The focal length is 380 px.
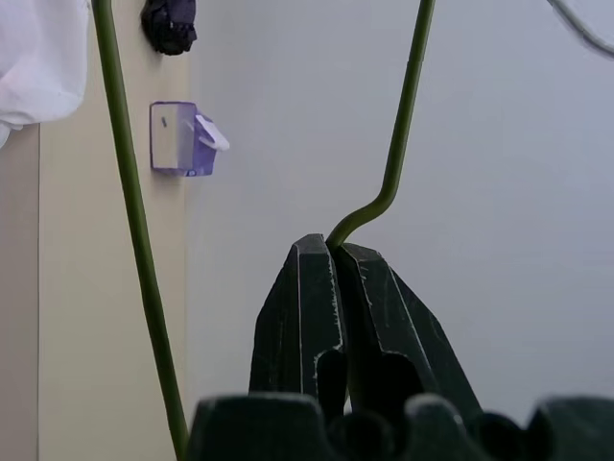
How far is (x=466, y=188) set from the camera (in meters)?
0.591

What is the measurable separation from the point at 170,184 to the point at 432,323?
1.750ft

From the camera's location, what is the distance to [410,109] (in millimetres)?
83

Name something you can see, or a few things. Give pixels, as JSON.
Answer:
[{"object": "wire", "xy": [398, 144]}]

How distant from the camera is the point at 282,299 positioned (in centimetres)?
6.9

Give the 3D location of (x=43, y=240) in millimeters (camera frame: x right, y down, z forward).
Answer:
(-203, 8, 293)

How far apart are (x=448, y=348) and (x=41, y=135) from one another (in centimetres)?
32.2

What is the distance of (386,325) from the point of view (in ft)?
0.208

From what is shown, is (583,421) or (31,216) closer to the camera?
(583,421)

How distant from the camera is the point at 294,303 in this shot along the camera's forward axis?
66 mm

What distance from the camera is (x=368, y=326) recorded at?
6.4 centimetres

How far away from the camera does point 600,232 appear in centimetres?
58.6

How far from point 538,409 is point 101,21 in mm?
96

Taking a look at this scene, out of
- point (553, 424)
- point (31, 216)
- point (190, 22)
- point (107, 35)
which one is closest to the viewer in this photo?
point (553, 424)

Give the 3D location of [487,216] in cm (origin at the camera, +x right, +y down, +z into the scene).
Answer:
(28.7, -2.0, 59.3)

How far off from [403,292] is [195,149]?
0.448 m

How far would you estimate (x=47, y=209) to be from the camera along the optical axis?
0.961ft

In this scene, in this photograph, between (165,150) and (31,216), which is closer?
(31,216)
